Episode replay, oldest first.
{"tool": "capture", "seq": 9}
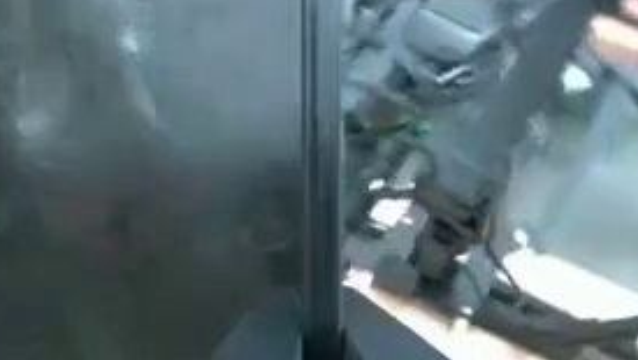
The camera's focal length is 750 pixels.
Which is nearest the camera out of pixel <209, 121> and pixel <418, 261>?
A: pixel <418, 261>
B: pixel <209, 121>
B
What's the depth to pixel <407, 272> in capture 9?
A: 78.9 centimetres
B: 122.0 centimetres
A
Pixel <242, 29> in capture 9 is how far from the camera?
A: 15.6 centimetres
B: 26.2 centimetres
A
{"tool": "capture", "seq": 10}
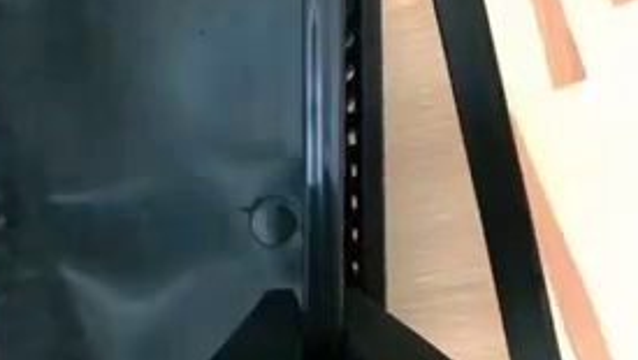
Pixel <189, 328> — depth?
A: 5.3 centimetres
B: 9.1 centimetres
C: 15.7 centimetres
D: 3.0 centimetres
C
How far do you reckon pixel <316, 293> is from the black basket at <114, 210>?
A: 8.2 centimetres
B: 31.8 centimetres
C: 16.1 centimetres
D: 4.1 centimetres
A
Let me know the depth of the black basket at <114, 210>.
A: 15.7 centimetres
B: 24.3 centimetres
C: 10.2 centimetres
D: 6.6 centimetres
A
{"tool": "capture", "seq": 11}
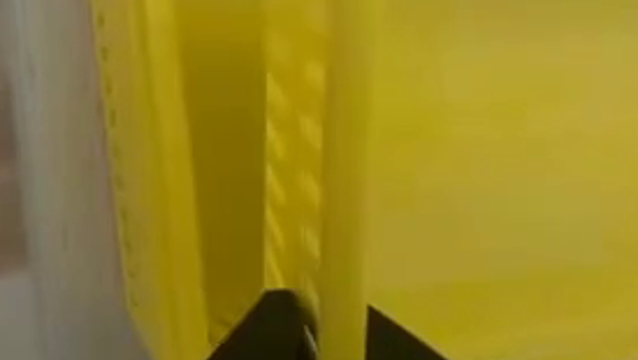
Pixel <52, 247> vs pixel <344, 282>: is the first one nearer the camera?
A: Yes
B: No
B
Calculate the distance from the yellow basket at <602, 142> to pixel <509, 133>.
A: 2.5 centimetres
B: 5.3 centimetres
A
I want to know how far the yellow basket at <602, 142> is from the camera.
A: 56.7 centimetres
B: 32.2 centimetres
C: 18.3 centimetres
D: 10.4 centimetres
C
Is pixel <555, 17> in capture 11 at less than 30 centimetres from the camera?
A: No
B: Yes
B
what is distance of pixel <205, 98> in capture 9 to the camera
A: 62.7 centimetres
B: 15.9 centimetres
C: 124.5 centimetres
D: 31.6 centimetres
B
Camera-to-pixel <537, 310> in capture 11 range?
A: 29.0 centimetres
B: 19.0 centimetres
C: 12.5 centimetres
B
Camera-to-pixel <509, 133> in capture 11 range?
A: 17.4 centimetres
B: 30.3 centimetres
A
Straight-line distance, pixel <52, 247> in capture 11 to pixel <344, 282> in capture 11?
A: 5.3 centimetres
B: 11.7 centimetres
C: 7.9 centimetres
B
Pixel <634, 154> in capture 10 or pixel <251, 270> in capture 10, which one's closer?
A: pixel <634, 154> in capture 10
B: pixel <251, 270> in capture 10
B
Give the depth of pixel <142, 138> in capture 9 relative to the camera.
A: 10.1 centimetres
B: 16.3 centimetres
B
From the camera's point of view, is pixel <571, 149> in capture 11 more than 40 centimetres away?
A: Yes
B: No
B
